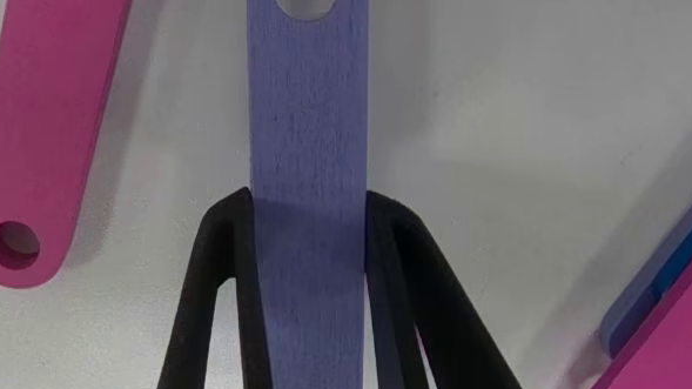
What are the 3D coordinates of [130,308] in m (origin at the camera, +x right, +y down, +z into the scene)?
(-0.041, 0.022, 0.139)

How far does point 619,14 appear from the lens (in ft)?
0.44

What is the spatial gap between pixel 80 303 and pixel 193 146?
0.123ft

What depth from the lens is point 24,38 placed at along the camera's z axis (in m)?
0.12

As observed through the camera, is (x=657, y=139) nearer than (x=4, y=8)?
No

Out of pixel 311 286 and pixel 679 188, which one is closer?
pixel 311 286

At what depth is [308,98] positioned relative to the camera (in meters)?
0.11

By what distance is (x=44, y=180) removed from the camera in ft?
0.40

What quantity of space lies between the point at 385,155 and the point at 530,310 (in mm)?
43

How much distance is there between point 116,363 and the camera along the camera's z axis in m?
0.14

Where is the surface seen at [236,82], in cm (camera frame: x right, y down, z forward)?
(-1.9, -1.9, 12.9)

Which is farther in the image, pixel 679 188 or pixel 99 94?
pixel 679 188

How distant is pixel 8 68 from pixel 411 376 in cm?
7.9

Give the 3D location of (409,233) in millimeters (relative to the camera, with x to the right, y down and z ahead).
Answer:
(9, 6, 113)

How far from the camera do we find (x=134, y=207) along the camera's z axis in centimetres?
13.3

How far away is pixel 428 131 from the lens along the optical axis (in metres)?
0.14

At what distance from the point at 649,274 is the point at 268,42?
87mm

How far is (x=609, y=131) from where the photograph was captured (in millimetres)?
140

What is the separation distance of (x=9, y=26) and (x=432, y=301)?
0.08 meters

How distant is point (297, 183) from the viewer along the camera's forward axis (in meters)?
0.12
